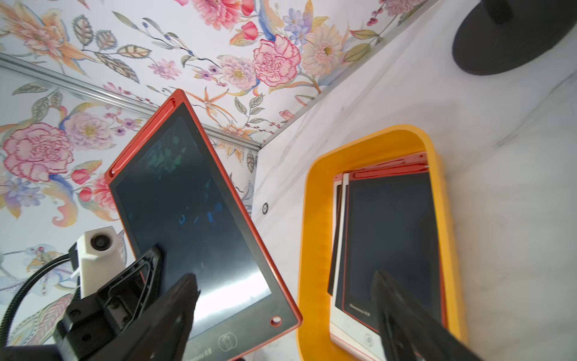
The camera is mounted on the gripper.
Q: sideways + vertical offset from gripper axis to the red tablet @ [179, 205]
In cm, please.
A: left: 9.8 / down: 2.1
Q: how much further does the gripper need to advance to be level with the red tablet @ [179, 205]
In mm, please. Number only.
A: 94
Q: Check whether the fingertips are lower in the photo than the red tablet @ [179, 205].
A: yes
